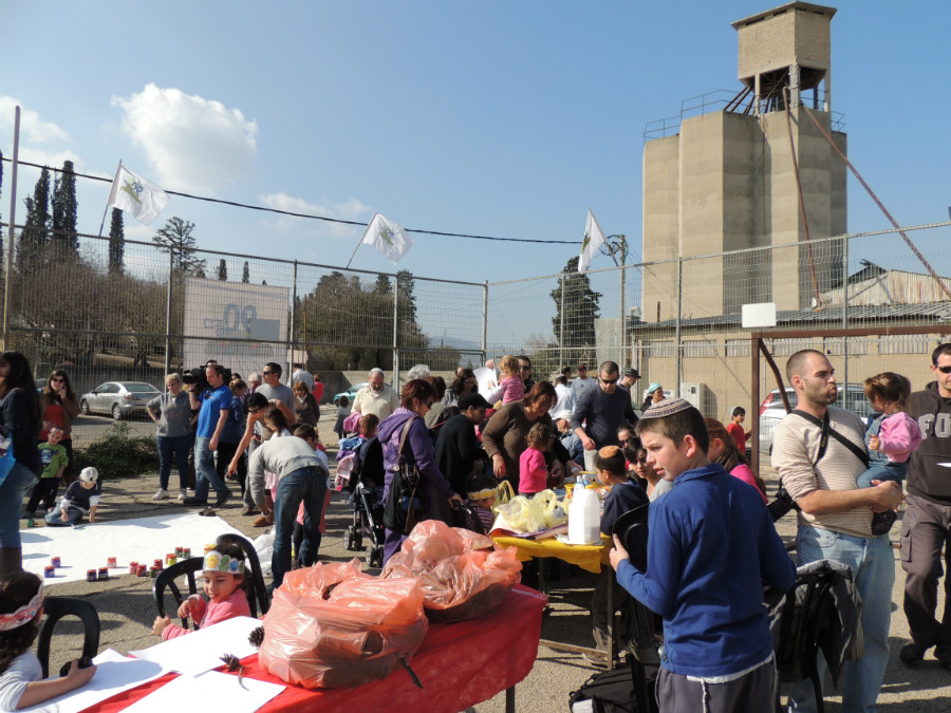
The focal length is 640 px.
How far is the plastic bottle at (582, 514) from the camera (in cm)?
398.6
